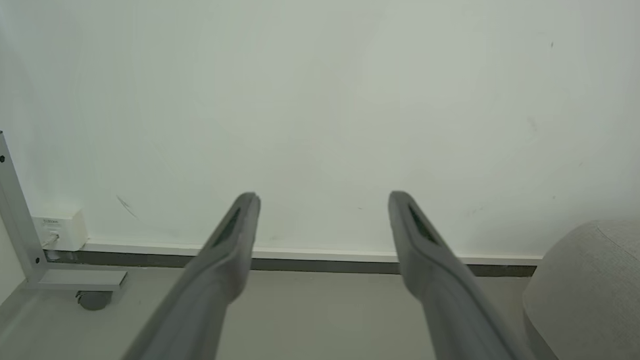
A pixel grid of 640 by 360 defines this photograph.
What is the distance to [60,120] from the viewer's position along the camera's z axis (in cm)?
63.0

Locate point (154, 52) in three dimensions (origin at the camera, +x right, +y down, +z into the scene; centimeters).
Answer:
(-30.8, -23.8, 58.8)

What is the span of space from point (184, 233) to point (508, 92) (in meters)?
0.786

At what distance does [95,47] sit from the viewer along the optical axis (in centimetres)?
57.7

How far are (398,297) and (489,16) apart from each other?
2.101 ft

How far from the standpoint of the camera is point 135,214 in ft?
2.409

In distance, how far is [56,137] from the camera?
0.644 metres

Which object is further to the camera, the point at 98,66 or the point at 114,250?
the point at 114,250

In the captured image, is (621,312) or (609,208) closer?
(621,312)

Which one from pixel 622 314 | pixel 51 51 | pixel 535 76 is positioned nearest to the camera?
pixel 622 314

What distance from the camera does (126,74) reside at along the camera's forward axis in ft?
1.968

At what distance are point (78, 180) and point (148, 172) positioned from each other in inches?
6.29

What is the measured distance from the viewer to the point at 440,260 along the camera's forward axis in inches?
3.01

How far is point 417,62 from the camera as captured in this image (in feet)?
2.048

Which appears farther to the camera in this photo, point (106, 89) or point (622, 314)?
point (106, 89)

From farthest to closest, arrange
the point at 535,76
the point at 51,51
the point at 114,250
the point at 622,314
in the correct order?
1. the point at 114,250
2. the point at 535,76
3. the point at 51,51
4. the point at 622,314

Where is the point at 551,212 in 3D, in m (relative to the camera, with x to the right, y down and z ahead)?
(0.586, 0.082, 0.806)

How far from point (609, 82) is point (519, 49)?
0.757 ft

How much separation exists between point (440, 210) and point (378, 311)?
282mm

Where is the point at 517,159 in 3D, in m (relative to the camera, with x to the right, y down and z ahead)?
(0.452, -0.047, 0.732)

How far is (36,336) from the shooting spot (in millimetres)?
597

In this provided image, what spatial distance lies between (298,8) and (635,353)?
740mm

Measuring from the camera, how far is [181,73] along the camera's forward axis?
0.607 meters
